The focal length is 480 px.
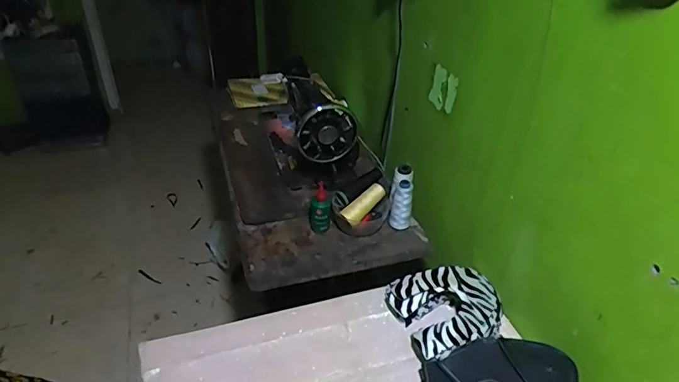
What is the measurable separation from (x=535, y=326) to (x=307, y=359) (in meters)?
0.39

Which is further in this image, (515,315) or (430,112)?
(430,112)

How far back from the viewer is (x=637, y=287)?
22.92 inches

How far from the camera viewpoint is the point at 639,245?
57.8 cm

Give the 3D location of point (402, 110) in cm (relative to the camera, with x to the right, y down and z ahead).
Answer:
(15.5, -19.6, 117.0)

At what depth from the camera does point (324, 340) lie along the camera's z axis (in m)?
0.81

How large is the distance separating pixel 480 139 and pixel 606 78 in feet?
1.00

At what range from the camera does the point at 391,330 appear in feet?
2.72

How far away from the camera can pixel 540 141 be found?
2.383 feet

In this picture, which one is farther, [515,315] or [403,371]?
[515,315]

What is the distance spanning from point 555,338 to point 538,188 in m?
0.24

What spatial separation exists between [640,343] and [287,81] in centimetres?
97.2

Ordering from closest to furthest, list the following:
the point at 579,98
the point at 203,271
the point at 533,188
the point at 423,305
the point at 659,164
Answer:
1. the point at 659,164
2. the point at 579,98
3. the point at 533,188
4. the point at 423,305
5. the point at 203,271

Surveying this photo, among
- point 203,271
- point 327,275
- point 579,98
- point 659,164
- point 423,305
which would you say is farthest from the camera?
point 203,271

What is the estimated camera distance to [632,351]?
606 mm

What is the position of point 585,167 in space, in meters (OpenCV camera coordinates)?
(0.333, -0.032, 0.646)

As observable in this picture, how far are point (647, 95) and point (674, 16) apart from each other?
0.09m

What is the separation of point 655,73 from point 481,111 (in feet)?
1.17

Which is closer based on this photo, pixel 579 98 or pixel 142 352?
pixel 579 98

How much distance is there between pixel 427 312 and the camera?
85.9 centimetres

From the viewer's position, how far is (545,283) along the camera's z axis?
75.7cm

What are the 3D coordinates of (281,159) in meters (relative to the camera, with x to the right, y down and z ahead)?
(-0.150, -0.081, 1.243)

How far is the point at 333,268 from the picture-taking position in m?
0.98
